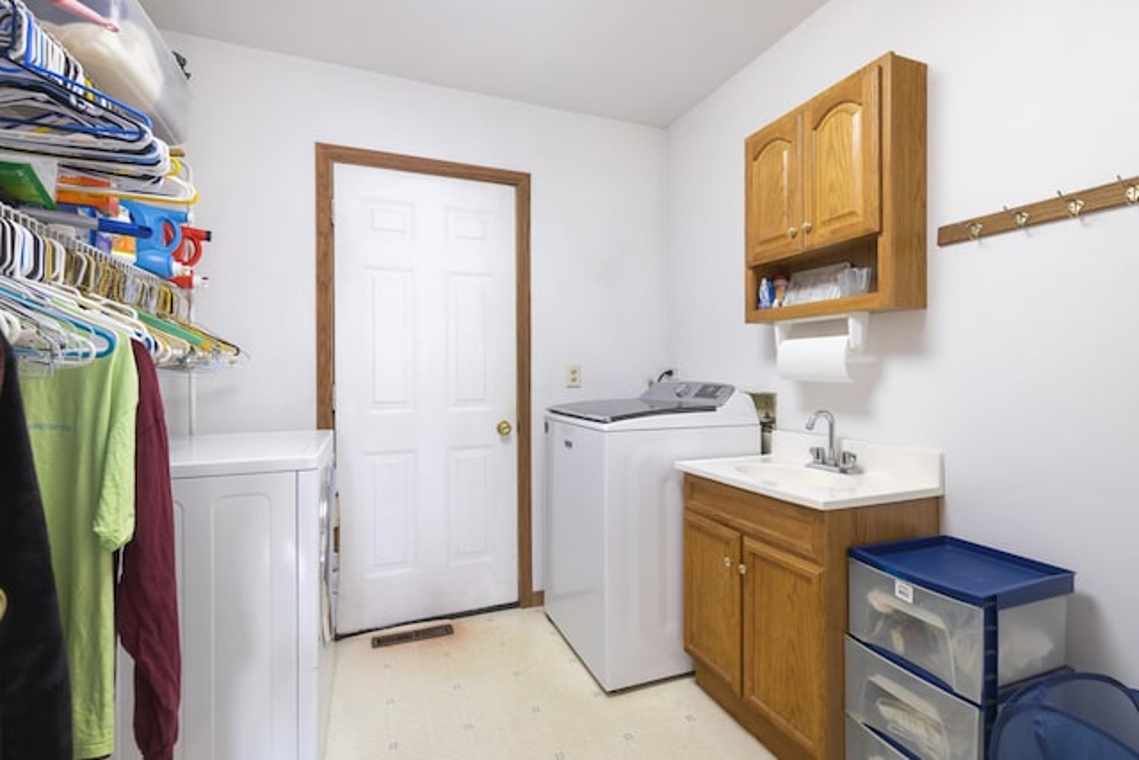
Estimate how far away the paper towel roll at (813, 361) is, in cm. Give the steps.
Endpoints: (776, 360), (847, 358)
Physical size ≈ 25.2 cm
Apparent size = √((847 - 776)² + (360 - 358)²) = 71 px
Focal length ≈ 520 px
Depth = focal length × physical size / apparent size = 520 × 25.2 / 71 = 184.6 cm
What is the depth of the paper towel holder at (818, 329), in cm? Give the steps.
Endpoints: (773, 331), (866, 331)
Physical size ≈ 30.7 cm
Apparent size = 866 - 773 = 93 px
Depth = focal length × physical size / apparent size = 520 × 30.7 / 93 = 171.7 cm
